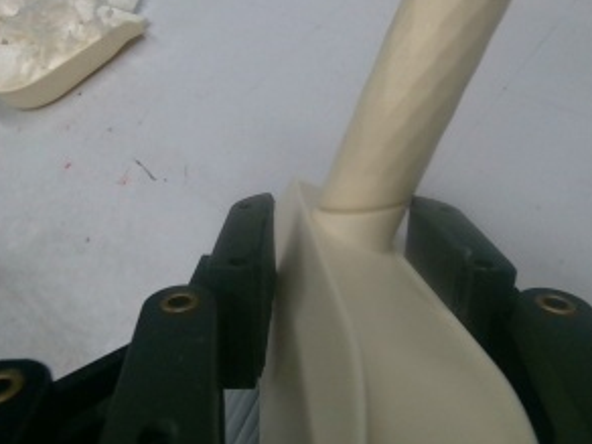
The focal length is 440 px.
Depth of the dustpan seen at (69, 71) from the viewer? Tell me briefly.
The depth of the dustpan seen at (69, 71) is 11.2 in.
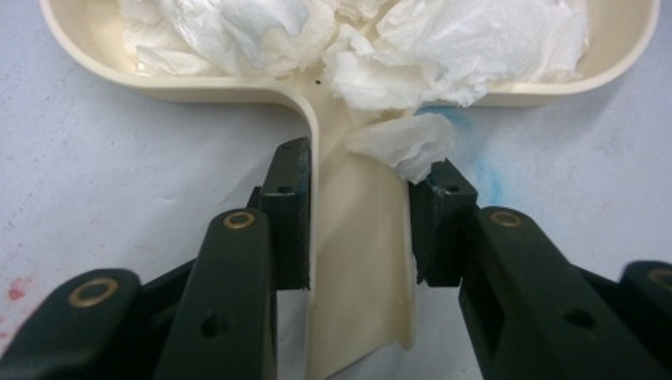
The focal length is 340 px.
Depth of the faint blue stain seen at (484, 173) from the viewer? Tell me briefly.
The depth of the faint blue stain seen at (484, 173) is 4.3 in.
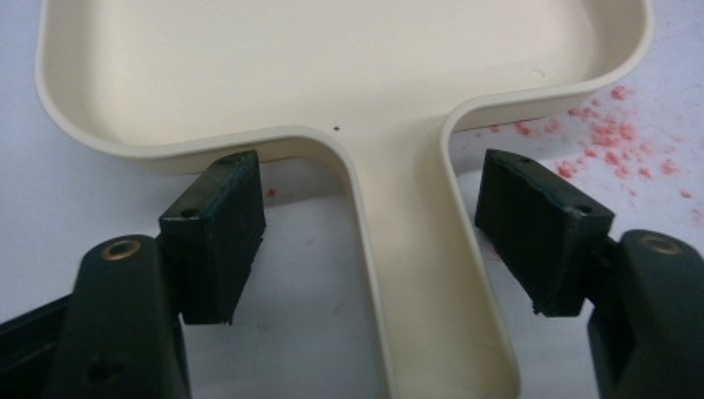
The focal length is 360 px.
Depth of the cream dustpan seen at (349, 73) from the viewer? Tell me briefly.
The depth of the cream dustpan seen at (349, 73) is 4.5 in.
